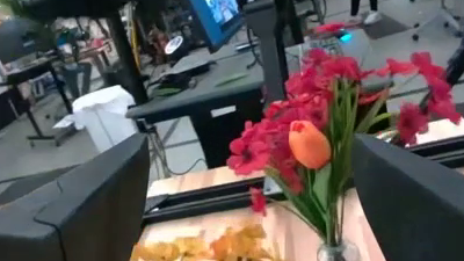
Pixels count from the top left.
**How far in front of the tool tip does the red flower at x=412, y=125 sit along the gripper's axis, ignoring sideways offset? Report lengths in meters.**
0.195m

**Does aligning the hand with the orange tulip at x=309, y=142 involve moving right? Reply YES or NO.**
YES

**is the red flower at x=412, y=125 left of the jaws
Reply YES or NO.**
NO

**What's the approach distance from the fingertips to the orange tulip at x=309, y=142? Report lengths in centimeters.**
19.7cm

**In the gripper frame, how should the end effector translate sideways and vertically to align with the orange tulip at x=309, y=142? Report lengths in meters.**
0.069m to the right, 0.106m down

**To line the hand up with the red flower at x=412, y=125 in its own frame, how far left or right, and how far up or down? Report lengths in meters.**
0.157m to the right, 0.089m down

